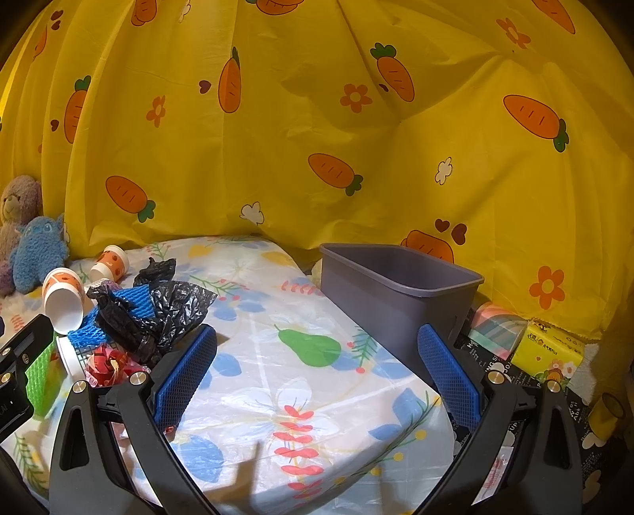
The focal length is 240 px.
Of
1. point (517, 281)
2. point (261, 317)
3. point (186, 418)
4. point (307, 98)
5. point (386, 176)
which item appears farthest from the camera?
point (386, 176)

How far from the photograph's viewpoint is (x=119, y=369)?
132 millimetres

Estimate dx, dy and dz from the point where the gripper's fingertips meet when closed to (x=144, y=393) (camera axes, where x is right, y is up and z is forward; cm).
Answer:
(-5.8, -0.9, -7.1)

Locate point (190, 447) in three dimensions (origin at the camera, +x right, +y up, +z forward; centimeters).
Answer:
(-10.6, -16.0, 14.2)

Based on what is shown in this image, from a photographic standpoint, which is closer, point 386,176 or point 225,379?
point 225,379

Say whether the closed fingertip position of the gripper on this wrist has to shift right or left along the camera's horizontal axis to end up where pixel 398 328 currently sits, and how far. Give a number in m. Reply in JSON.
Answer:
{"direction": "right", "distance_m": 0.101}

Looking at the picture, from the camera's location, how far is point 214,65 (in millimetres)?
363

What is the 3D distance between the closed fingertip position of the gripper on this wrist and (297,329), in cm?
20.1

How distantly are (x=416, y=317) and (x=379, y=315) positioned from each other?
51 millimetres

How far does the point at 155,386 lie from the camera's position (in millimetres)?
62

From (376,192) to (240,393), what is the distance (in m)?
0.63

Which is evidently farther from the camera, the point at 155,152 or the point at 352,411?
the point at 155,152

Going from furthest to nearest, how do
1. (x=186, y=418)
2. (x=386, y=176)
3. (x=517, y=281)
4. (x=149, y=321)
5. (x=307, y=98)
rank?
1. (x=386, y=176)
2. (x=307, y=98)
3. (x=517, y=281)
4. (x=149, y=321)
5. (x=186, y=418)

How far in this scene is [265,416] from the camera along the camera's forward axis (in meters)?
0.19

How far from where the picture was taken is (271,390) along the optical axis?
22.1 cm

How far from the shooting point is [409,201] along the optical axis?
615 millimetres

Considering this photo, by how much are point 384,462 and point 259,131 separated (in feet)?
2.16

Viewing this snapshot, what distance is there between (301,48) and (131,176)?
1.794ft

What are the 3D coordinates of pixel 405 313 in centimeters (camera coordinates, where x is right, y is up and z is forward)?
(10.6, -6.4, 27.1)

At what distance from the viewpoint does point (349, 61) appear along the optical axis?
0.46 meters

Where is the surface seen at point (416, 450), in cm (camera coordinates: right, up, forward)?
(10.9, -20.5, 18.5)

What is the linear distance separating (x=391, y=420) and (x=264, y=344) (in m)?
0.17

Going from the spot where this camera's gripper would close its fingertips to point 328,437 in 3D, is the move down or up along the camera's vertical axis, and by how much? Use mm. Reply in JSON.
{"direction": "down", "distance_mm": 119}

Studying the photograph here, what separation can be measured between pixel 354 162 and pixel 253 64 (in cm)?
38.7

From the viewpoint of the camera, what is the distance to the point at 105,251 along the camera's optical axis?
0.36 meters

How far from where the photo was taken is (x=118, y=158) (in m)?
0.43

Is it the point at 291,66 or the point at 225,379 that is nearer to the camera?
the point at 225,379
